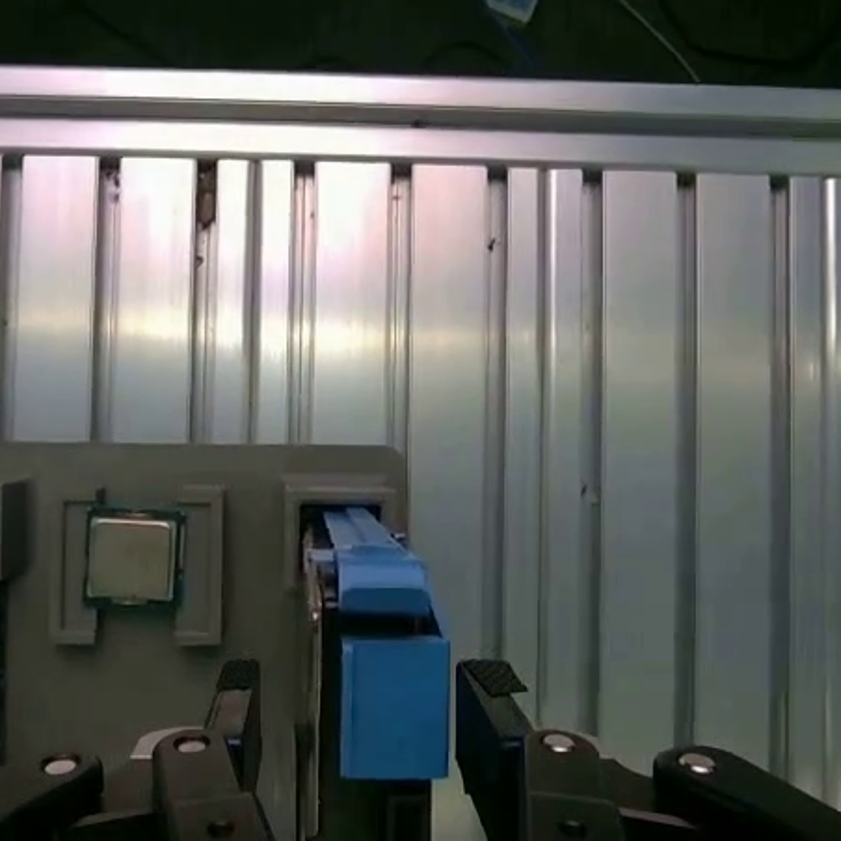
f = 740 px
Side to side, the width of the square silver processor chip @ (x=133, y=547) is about 3.3 cm.
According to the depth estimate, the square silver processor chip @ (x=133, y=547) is 27.5 cm from the camera.
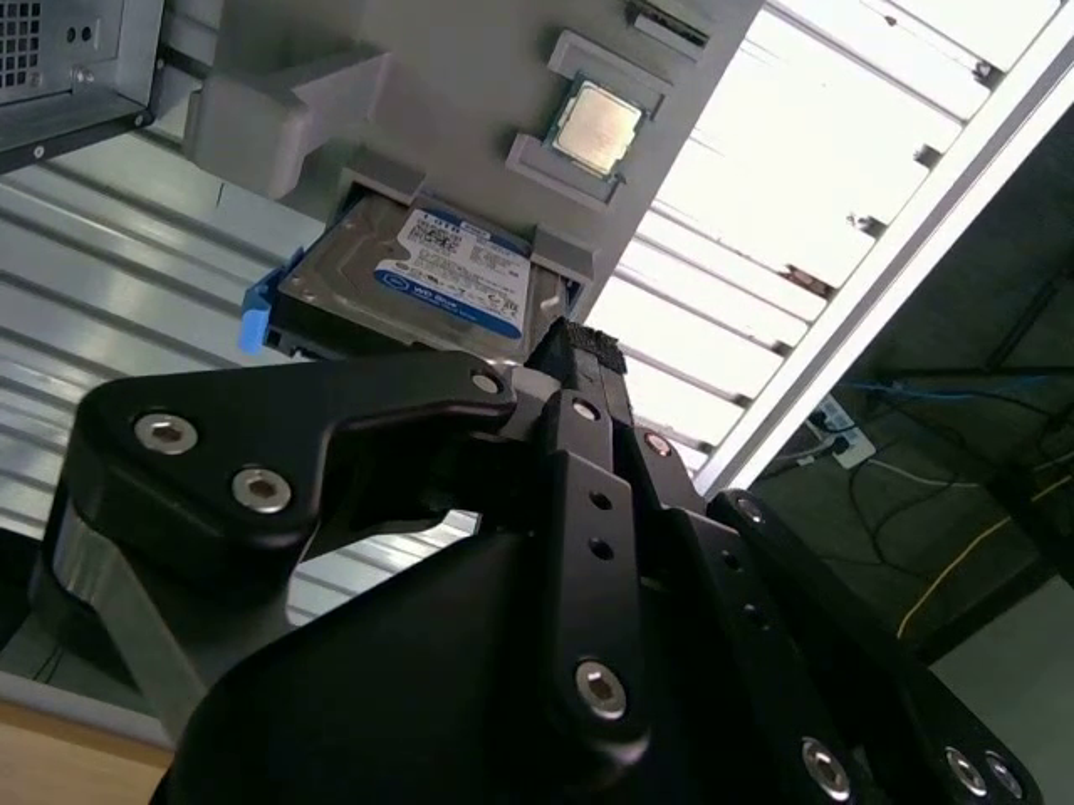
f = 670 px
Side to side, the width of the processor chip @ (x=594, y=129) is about 3.4 cm.
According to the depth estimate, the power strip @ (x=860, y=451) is 138.8 cm from the camera.
